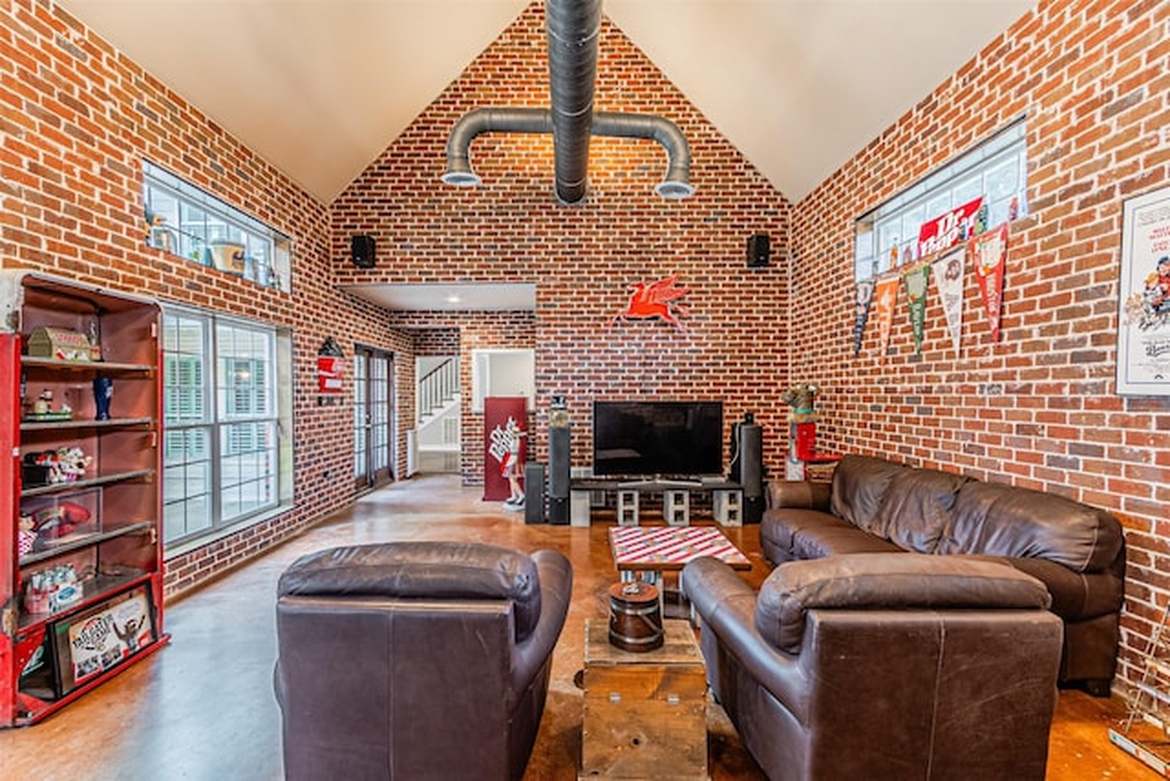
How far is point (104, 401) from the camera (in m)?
2.86
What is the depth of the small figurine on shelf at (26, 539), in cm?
245.1
